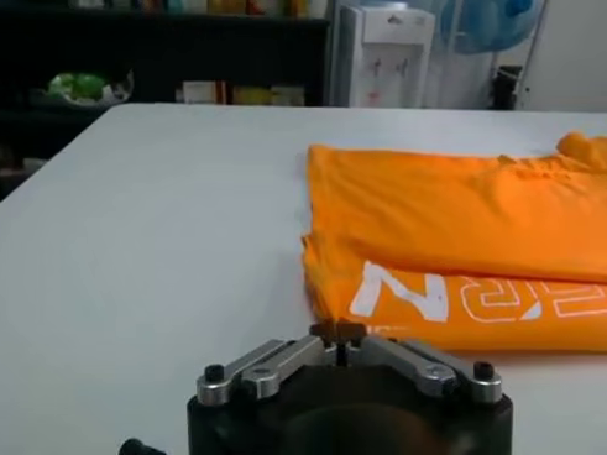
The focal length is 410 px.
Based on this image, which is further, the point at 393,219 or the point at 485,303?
the point at 393,219

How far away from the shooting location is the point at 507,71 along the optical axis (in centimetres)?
184.0

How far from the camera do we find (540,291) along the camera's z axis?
0.931ft

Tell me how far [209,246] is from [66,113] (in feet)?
5.377

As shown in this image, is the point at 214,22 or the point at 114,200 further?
the point at 214,22

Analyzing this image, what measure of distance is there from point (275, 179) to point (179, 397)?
266 mm

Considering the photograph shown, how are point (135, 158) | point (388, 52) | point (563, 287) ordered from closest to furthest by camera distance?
1. point (563, 287)
2. point (135, 158)
3. point (388, 52)

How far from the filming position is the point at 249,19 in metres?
1.528

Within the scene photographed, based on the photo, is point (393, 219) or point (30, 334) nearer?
point (30, 334)

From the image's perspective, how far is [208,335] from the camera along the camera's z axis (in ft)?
0.826

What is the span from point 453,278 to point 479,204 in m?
0.130

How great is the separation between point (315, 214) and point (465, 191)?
0.169m

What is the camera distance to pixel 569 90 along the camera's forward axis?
2.017 metres

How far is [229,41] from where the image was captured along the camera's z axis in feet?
5.771

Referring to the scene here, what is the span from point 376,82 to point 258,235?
138.6 centimetres

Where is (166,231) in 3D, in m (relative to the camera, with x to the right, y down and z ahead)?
(-0.116, 0.004, 0.348)

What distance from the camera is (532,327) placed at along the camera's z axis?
25.0 centimetres

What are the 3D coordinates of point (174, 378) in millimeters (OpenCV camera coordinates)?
(-71, 84, 225)

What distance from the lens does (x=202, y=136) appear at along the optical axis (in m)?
0.542

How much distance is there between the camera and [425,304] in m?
0.269

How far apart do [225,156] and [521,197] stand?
1.088 feet

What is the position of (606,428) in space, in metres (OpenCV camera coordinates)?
(0.157, 0.104, 0.202)

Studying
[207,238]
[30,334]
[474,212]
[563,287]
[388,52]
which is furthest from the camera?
[388,52]
